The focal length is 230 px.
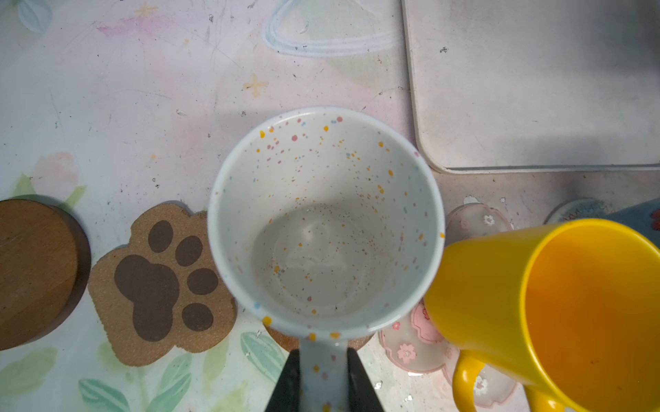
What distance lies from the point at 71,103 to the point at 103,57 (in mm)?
51

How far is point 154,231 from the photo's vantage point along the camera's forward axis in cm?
19.5

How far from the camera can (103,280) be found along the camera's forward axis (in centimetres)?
18.8

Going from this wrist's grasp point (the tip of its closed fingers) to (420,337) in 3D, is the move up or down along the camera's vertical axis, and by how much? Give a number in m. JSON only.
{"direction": "down", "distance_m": 0.037}

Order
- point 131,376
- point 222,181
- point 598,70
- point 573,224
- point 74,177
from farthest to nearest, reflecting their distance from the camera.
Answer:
point 598,70, point 74,177, point 131,376, point 573,224, point 222,181

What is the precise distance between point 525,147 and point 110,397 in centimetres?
41.4

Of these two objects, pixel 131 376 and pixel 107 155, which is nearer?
pixel 131 376

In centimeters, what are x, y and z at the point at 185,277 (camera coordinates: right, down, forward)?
(-11.1, 4.0, 19.1)

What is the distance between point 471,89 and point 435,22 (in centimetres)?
7.8

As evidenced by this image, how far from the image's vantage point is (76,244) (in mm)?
187

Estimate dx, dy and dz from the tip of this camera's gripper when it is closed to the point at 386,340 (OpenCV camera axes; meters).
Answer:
(0.055, 0.038, 0.096)

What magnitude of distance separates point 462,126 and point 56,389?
0.407 meters

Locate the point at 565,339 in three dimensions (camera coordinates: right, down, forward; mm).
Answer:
(151, 66, 143)

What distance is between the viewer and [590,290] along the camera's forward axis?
0.443ft

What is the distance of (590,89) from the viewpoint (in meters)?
0.234

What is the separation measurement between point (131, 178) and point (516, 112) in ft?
1.209

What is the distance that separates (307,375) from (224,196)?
61 mm

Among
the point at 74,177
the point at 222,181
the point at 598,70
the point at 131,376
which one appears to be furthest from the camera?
the point at 598,70

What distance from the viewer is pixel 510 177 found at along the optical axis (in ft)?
0.720

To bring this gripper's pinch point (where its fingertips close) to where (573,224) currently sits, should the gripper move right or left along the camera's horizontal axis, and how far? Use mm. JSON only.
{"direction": "right", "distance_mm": 116}

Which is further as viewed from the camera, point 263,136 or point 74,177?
point 74,177

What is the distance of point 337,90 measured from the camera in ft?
0.746

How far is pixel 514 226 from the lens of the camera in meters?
0.212

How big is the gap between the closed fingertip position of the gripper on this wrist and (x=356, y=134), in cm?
8.8

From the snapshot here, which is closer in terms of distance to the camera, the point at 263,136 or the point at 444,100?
the point at 263,136

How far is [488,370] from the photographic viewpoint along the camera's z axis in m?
0.191

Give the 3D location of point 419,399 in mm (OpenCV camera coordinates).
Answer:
(80, 131, 186)
